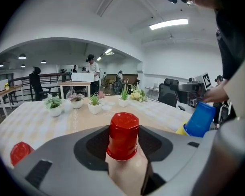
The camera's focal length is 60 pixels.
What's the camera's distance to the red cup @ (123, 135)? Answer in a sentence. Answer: The red cup @ (123, 135) lies at roughly 7.9 centimeters from the camera.
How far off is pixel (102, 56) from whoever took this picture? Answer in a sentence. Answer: The distance between the lens and pixel (102, 56) is 446.8 centimeters.
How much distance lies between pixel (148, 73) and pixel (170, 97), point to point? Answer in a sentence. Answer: The segment joining pixel (148, 73) and pixel (170, 97) has a length of 237.7 centimeters.
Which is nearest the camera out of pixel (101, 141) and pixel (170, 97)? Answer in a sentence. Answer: Comparing how far pixel (101, 141) and pixel (170, 97) are from the camera, the nearer is pixel (101, 141).
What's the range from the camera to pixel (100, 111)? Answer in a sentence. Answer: Seen from the camera, pixel (100, 111) lies at a depth of 29.5 centimeters.
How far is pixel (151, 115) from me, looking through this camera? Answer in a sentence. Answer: The distance between the lens and pixel (151, 115) is 31.9 centimeters.
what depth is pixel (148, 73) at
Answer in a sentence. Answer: The camera's distance to pixel (148, 73) comes out to 302.1 centimeters.
